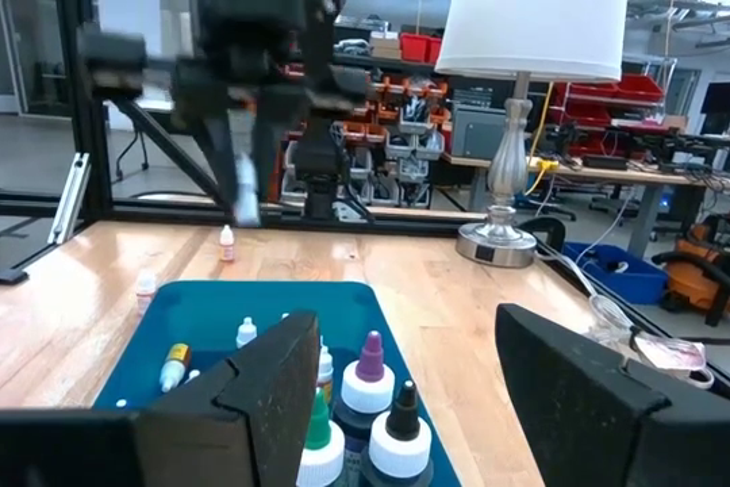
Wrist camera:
- Give me the range from the camera to the small bottle at [173, 367].
A. 158.2 cm
B. 74.4 cm
C. 35.0 cm
- C
- Horizontal alignment with the small bottle at [173, 367] requires moving which way, left or right?
A. right
B. left
- B
- How far ahead, along the approach direction, is the white cap at [399, 457] from the gripper fingers?
A. 2.7 cm
B. 4.9 cm
- B
- Is the pointing axis of your fingers within 4 cm of the white cap at [399, 457]?
A. No
B. Yes
- A
